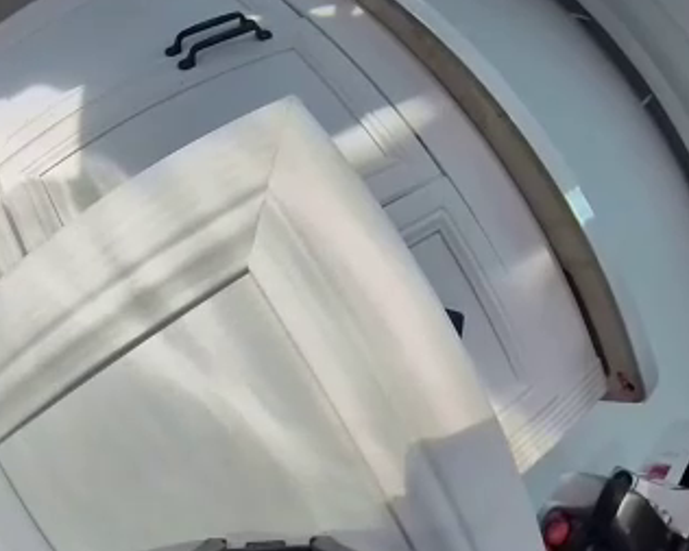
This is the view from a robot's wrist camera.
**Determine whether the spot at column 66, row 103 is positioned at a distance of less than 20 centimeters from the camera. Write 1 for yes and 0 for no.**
0

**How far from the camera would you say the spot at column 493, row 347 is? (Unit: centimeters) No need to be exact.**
I'd estimate 37 centimeters.

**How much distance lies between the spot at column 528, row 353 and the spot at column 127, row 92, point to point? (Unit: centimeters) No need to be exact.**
Around 58 centimeters.

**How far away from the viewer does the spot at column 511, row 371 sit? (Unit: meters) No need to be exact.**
About 0.37 meters from the camera.

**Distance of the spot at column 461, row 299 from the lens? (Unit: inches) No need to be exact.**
Estimated at 15 inches.

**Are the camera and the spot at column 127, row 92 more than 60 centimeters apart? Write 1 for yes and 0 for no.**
0

